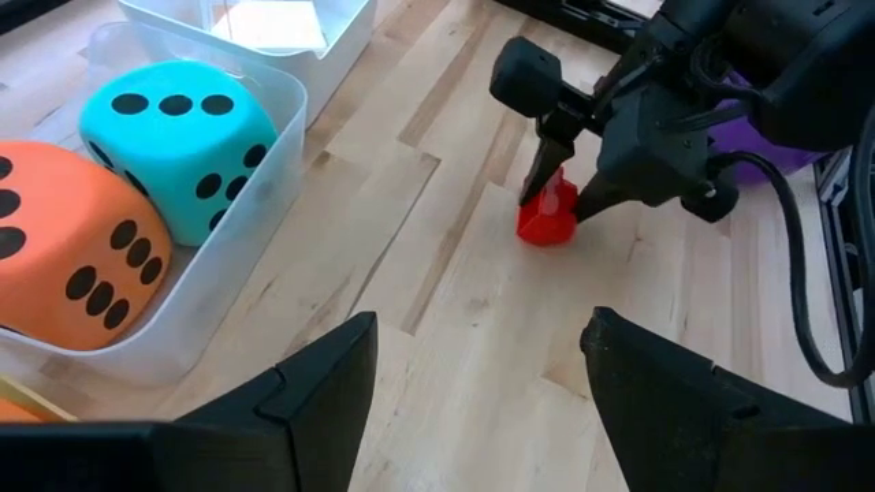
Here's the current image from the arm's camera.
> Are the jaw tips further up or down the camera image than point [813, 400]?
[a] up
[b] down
[a]
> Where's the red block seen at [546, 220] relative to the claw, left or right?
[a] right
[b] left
[a]
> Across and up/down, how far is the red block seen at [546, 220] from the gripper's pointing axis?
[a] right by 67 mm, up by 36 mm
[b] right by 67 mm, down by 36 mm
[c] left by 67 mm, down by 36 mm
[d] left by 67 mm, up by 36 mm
[b]
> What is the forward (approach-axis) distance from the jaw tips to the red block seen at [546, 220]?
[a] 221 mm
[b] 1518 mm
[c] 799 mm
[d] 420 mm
[a]
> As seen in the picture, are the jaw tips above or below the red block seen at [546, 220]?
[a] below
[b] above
[a]
